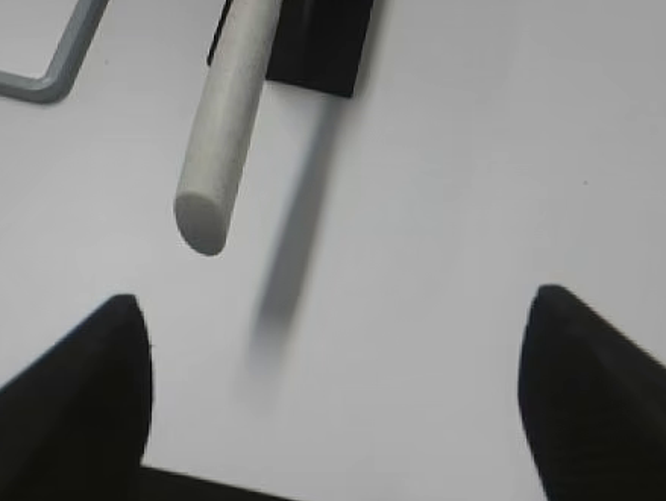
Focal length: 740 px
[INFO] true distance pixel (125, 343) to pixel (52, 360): 0.012 m
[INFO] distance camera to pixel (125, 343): 0.107 m
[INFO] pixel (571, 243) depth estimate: 0.369 m
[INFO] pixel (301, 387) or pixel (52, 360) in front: pixel (52, 360)
